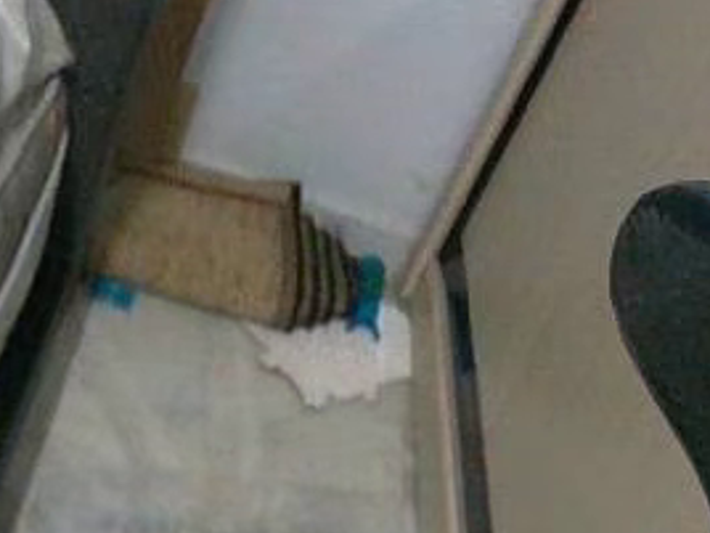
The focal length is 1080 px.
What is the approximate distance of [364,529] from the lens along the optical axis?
4.032 feet

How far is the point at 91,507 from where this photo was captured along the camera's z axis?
43.55 inches

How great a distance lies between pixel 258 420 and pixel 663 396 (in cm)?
120.6

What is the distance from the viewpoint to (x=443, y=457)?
4.148ft

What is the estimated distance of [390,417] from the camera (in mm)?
1383

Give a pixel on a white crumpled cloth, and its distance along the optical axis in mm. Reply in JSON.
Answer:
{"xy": [321, 359], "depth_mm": 1412}

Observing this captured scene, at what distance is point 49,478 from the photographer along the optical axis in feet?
3.642

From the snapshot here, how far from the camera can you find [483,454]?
1.222 m

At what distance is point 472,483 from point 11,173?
2.064 ft

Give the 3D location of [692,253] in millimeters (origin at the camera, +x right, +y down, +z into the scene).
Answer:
(28, -1, 95)

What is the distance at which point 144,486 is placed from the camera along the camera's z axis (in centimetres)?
115.0

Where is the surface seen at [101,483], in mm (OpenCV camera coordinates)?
(-263, 226, 1131)

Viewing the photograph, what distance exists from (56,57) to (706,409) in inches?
33.90

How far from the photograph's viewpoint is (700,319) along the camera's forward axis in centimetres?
9.5
